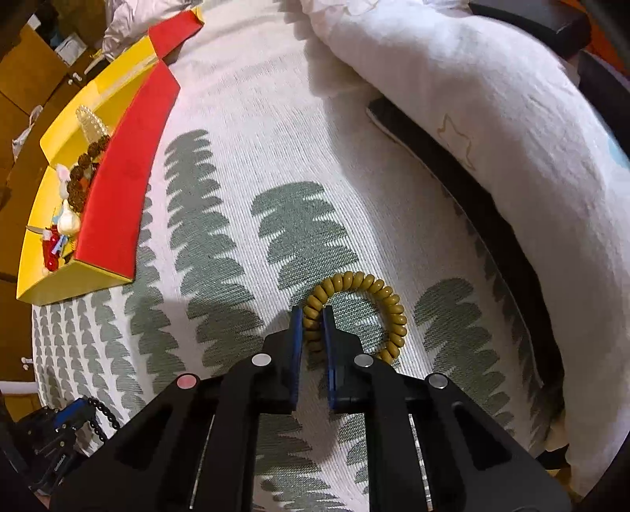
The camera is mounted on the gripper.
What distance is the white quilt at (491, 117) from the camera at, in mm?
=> approximately 68 mm
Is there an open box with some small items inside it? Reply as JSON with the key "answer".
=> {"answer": "yes"}
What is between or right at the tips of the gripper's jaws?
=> A beaded bracelet is at the tips of the gripper's jaws.
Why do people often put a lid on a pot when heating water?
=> A lid traps heat and steam, so the water boils faster.
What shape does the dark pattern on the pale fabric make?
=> It makes long, wavy, leaf-like shapes with jagged edges.
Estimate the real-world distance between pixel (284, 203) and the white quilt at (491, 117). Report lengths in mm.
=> approximately 125 mm
